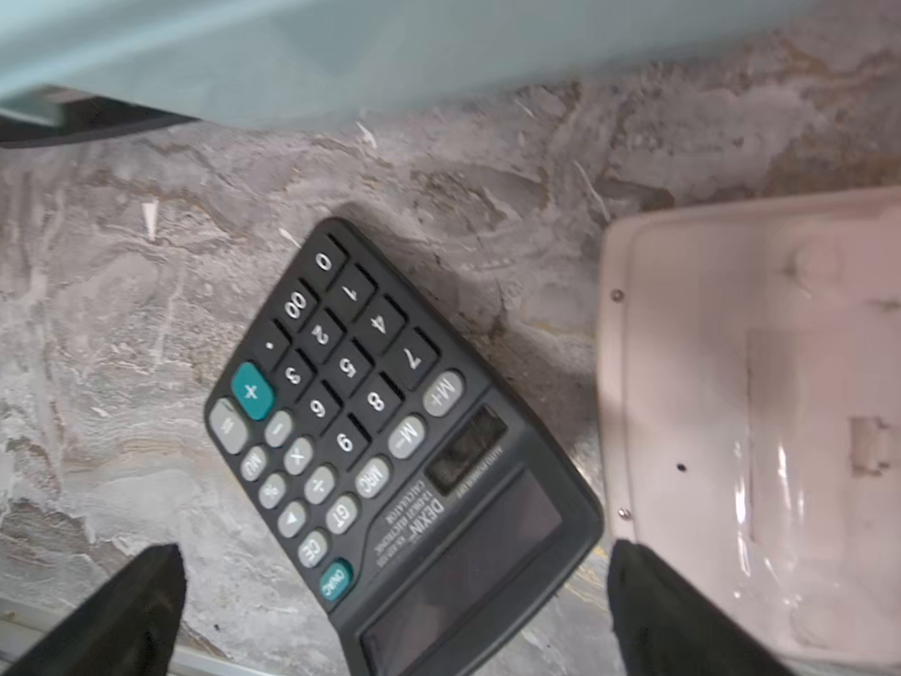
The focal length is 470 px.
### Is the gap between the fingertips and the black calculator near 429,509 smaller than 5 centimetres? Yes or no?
No

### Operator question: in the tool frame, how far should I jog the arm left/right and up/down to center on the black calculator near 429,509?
1.0 centimetres to the right / 5.1 centimetres down

